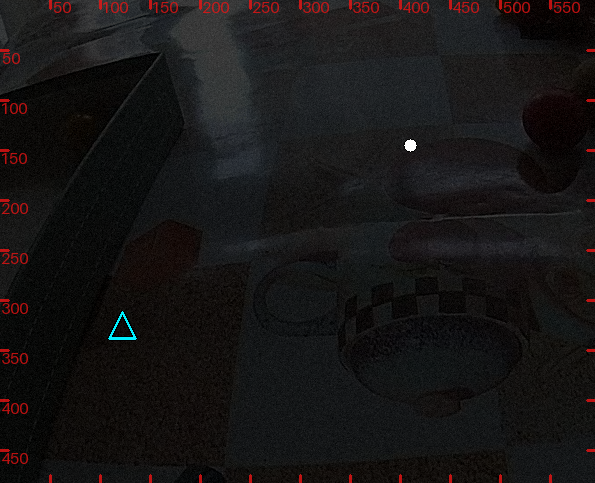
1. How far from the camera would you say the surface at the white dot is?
18.9 cm.
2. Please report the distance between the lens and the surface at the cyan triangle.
15.7 cm.
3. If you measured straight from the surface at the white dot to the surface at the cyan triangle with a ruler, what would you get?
11.3 cm.
